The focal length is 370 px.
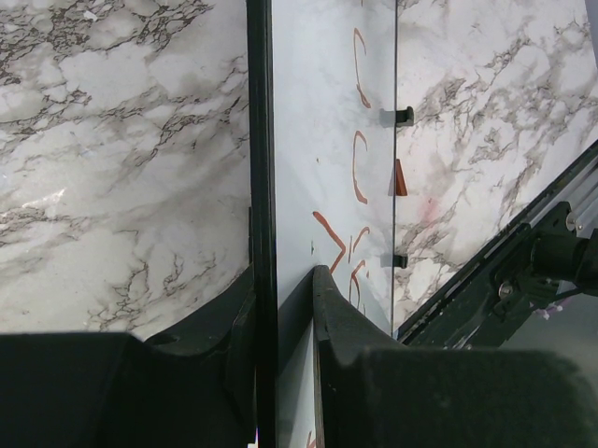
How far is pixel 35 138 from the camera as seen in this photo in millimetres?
250

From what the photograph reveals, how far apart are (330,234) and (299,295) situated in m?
0.04

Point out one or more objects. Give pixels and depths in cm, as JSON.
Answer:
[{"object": "cap", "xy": [401, 178], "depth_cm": 39.8}]

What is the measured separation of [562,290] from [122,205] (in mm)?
600

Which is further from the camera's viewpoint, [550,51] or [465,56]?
[550,51]

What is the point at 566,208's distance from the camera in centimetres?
56.1

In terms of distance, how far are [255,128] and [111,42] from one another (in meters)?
0.23

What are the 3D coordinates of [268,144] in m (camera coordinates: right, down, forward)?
(-0.009, -0.024, 0.105)

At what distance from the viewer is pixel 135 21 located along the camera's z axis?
27.1cm

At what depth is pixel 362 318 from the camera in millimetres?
92

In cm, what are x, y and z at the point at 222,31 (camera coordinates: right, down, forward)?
(-6.5, -16.3, 30.0)

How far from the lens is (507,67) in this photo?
47.6cm

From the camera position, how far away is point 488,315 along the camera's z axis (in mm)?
505

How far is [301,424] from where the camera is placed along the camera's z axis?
0.13 m

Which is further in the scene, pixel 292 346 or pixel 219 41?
pixel 219 41

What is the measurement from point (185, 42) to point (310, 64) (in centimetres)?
19.5

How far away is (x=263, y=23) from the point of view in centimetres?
10.1

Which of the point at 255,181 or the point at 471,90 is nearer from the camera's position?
the point at 255,181
